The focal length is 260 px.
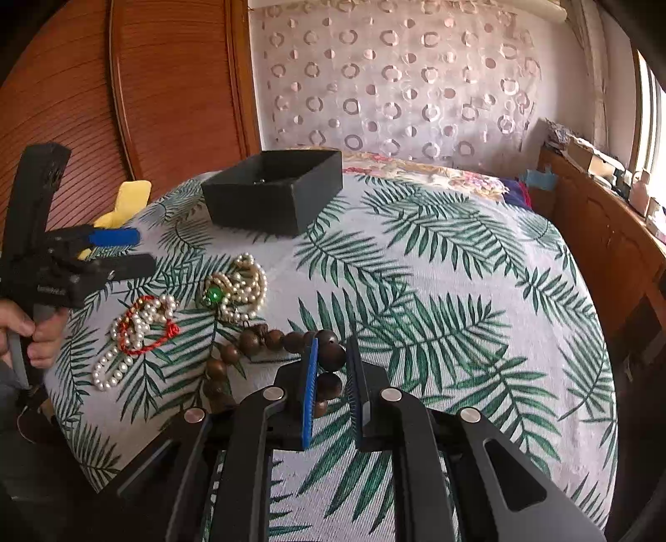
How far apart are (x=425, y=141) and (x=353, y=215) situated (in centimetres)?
191.9

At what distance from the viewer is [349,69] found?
58.80 inches

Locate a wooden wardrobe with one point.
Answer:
[125,105]

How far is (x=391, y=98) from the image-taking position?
5.175 ft

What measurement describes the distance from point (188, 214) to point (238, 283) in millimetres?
211

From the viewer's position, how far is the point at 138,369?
14.5cm

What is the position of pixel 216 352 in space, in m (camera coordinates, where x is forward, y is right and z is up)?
(0.159, -0.079, -0.048)

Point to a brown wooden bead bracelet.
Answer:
(254, 337)

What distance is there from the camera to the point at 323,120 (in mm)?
1865

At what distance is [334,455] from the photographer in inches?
4.29

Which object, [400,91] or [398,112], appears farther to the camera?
[398,112]

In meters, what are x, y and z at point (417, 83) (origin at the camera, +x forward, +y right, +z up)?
(1.420, 0.644, 1.485)

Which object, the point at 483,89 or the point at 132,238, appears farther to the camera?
the point at 483,89

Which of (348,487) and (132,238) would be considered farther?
(132,238)

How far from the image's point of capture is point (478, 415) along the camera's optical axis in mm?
64

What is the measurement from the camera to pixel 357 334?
16.6 cm

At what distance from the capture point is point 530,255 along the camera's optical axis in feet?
0.696

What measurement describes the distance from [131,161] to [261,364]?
1003mm

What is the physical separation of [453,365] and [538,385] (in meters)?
0.067
